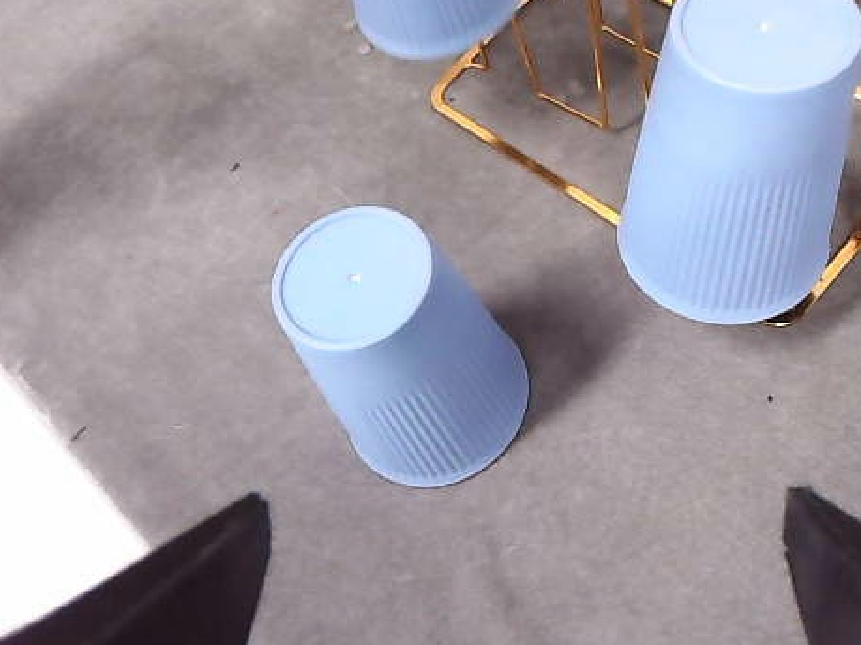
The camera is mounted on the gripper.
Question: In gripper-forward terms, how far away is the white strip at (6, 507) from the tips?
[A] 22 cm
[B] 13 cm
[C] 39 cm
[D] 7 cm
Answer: [A]

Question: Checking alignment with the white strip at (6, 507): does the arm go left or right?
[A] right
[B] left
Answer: [B]

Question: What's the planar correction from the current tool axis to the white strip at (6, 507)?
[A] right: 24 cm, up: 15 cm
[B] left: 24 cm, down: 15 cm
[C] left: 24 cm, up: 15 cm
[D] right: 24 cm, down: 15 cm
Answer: [B]

